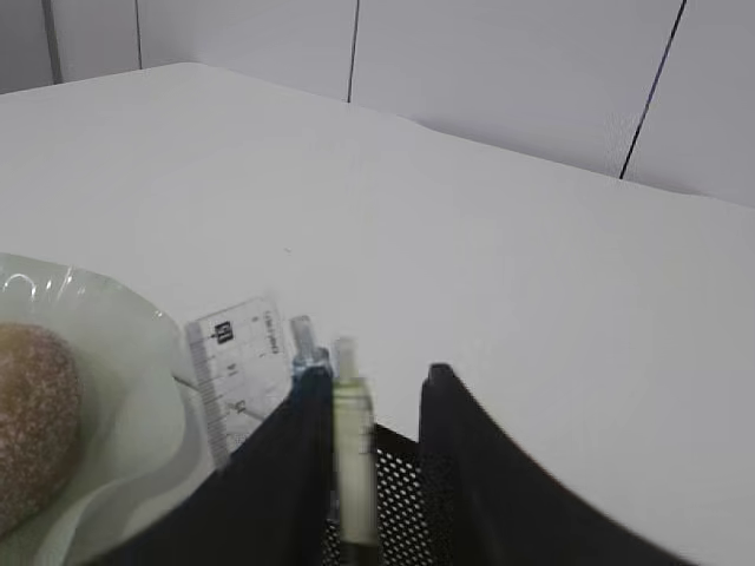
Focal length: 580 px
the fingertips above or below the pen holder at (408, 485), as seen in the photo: Above.
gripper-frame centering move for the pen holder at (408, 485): 0.4 inches right, 2.2 inches down.
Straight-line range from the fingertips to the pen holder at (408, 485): 2.5 inches.
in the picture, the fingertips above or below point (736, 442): Above.
